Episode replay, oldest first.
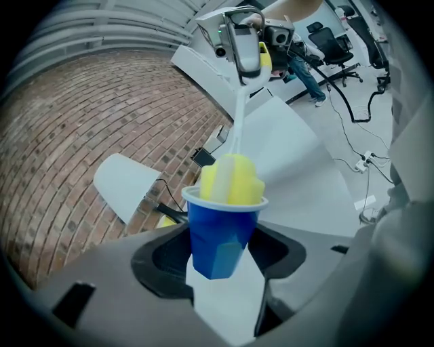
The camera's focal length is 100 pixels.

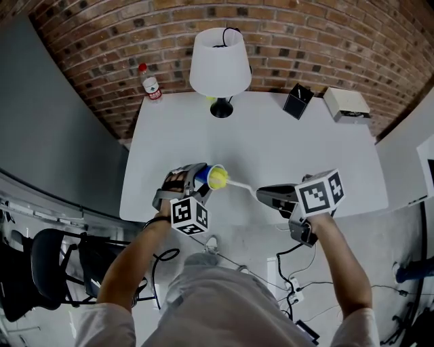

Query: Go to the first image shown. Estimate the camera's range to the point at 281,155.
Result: Maybe 10 in.
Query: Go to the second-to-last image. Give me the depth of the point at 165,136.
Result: The depth is 24 in.
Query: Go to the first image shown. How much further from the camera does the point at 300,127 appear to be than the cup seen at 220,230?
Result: My estimate is 8 in.
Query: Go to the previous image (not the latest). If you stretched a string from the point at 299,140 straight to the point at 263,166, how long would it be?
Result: I get 5 in.
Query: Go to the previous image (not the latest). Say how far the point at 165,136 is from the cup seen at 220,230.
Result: Roughly 28 in.
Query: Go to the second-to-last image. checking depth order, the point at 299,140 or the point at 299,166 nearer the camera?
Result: That would be the point at 299,166.
